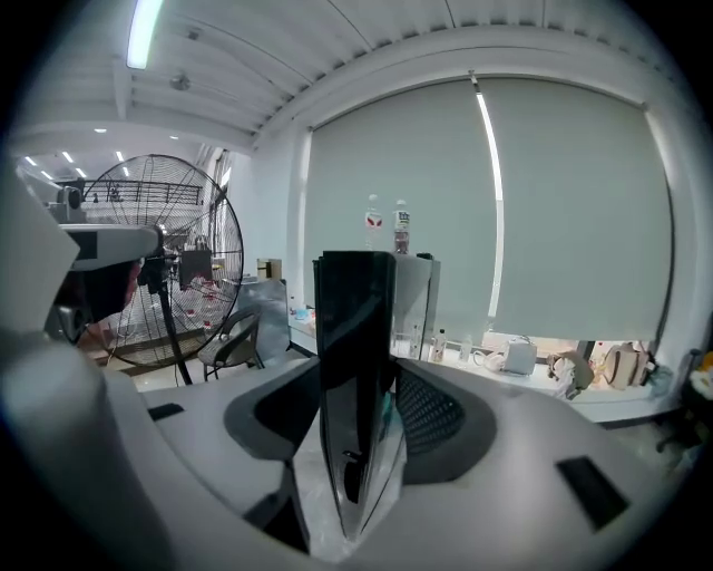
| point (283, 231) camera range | 165 cm |
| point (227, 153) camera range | 379 cm |
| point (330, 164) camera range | 152 cm |
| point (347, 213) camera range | 147 cm |
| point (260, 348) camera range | 146 cm |
